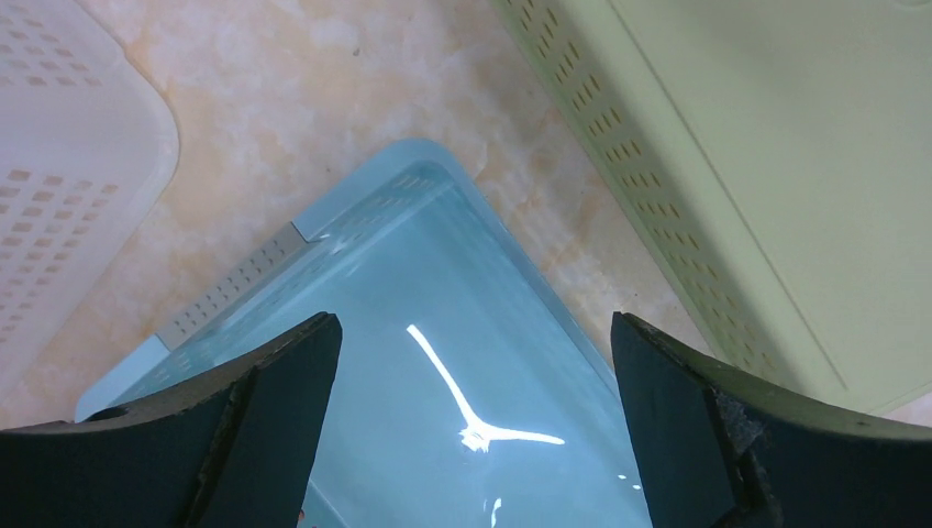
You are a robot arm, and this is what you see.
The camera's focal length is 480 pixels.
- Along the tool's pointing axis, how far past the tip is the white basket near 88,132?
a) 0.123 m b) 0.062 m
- a
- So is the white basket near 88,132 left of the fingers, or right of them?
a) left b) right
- a
